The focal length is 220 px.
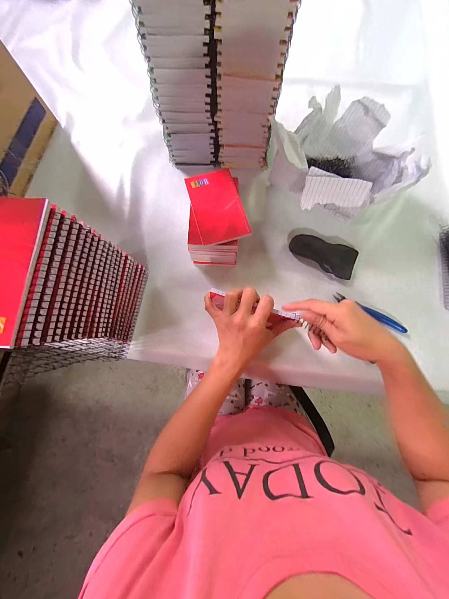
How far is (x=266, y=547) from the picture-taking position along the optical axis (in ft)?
0.611

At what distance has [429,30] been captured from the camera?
50.9 cm

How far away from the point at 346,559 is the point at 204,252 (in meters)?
0.365

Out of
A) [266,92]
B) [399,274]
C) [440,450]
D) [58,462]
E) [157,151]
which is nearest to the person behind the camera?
[440,450]

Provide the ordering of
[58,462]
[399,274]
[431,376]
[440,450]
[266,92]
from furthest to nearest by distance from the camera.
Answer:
[58,462]
[399,274]
[431,376]
[266,92]
[440,450]

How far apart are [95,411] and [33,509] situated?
1.440 feet

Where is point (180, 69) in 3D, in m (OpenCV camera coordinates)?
(-0.062, -0.323, 0.308)

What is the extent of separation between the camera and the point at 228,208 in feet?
1.188

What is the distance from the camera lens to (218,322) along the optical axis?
1.058 feet

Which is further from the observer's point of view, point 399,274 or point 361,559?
point 399,274

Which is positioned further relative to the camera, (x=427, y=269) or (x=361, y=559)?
(x=427, y=269)

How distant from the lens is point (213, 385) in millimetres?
316

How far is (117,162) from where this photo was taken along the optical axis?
0.474m

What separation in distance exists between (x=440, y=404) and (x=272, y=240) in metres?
0.326

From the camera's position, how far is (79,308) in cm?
24.6

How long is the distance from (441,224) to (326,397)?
0.902 metres

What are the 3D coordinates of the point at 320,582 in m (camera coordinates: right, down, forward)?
(0.073, 0.215, 0.166)

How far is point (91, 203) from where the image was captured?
0.436m

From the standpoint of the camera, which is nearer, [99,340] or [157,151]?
[99,340]

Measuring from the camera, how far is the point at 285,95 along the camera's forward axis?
1.635ft

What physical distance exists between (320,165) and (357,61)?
0.376 meters

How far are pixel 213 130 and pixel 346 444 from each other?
1309 mm

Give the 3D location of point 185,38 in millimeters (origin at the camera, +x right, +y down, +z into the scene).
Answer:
(-49, -330, 278)
